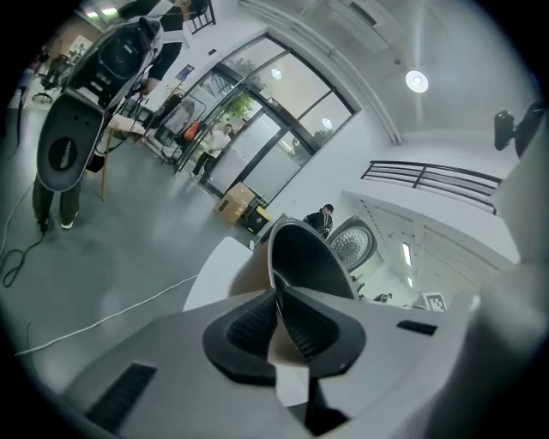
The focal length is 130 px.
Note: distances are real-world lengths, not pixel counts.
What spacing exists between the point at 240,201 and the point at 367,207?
351.4 cm

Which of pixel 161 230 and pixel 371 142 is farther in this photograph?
pixel 371 142

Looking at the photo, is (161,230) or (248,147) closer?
(161,230)

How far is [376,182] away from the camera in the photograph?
2453mm

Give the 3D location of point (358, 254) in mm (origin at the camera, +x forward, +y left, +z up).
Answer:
(548, -388, -154)

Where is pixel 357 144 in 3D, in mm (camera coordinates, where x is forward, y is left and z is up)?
(2890, -2179, 2121)

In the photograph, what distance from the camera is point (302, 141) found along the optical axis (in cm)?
294.6

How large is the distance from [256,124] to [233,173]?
1.319 meters

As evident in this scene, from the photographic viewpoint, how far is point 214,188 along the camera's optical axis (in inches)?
119.73

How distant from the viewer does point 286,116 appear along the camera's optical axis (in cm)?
261.0

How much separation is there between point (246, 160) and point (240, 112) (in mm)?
1201

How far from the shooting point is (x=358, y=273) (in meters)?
4.653

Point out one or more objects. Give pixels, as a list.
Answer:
- pot (308,256)

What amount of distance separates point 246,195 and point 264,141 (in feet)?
4.606

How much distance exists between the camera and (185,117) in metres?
2.017

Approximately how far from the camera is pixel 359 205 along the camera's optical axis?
351.4 cm

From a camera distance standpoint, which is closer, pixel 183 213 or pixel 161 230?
pixel 161 230

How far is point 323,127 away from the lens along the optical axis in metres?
2.870
